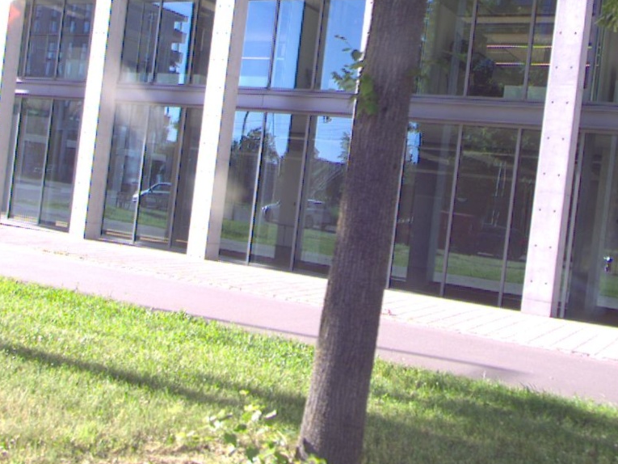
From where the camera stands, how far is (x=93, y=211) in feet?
64.0

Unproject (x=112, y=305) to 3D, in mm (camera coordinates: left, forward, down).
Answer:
(2447, 9987, 871)

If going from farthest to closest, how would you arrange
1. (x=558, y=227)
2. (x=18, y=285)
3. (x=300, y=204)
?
(x=300, y=204), (x=558, y=227), (x=18, y=285)

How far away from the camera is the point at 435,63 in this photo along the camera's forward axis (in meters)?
3.46

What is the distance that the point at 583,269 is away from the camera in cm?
1680

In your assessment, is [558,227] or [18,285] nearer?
[18,285]

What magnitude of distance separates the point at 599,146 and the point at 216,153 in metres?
8.15

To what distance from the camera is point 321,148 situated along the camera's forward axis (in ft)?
61.4

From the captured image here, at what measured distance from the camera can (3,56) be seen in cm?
2114

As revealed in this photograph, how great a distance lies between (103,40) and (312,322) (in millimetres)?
11324

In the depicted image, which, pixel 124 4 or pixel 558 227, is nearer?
pixel 558 227

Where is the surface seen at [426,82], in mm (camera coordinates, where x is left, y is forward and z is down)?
(-507, 3416, -619)

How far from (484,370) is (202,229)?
387 inches

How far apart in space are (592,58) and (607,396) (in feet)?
29.5

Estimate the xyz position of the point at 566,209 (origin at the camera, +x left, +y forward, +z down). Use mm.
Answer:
(-4457, 13778, -370)

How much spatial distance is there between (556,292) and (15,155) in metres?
16.7

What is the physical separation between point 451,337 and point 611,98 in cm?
831

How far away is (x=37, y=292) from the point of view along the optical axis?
35.3 feet

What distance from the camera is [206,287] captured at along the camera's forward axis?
13272mm

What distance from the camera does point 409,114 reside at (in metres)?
3.58

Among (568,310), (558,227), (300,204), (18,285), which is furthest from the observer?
(300,204)

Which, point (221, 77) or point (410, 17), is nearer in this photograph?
point (410, 17)

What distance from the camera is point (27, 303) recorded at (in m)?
9.31
